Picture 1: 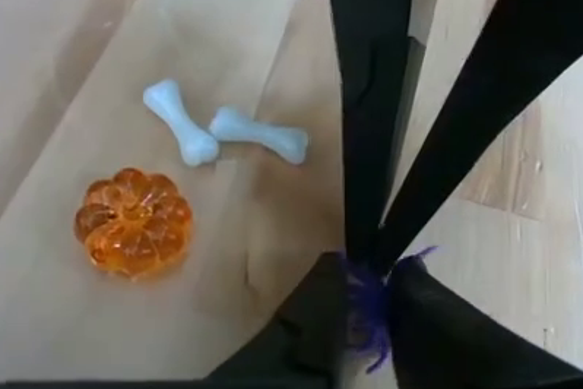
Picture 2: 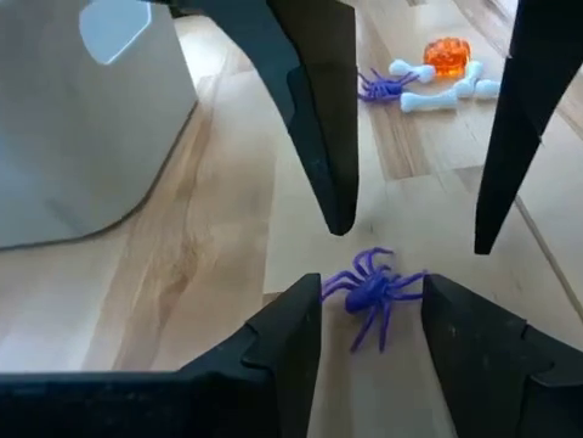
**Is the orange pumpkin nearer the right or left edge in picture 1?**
left

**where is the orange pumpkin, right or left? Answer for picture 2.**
right

